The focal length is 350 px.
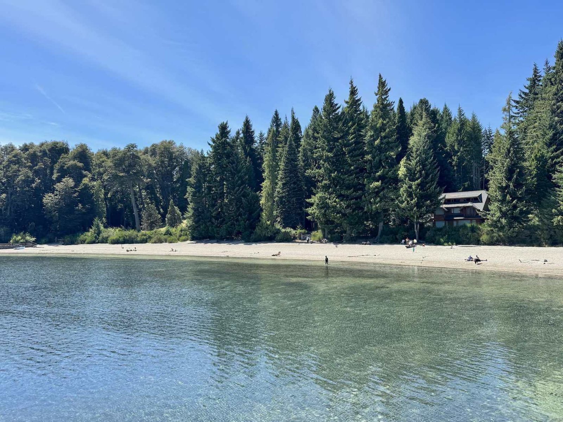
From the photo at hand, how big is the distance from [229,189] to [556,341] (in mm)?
55760

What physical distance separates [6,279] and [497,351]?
43.1 metres

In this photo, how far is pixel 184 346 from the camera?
15617mm

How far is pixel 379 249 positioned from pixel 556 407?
40.0 metres

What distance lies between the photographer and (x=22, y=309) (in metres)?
22.8

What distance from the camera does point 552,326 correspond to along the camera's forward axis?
17422 mm

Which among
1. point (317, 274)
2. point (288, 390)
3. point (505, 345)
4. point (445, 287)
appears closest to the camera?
point (288, 390)

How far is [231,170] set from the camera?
66.4 meters

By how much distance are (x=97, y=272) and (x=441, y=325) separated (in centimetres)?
3669

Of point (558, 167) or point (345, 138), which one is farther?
point (345, 138)

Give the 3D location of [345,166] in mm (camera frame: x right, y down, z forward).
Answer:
(10203, -7094, 56188)

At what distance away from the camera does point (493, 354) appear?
14.0 metres

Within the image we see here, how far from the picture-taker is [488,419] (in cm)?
938

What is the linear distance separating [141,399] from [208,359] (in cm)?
340

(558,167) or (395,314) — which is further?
(558,167)

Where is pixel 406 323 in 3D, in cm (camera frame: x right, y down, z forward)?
(655, 587, 1827)

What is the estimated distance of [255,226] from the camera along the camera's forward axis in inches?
2564

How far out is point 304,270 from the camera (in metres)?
38.5

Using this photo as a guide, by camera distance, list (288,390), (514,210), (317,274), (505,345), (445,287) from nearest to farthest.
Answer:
(288,390) → (505,345) → (445,287) → (317,274) → (514,210)

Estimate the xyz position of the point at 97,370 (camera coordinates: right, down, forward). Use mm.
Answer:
(-6883, 5987, 13094)

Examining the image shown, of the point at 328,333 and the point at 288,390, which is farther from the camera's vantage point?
the point at 328,333

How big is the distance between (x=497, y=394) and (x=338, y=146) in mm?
48829

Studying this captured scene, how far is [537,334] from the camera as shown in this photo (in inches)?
640
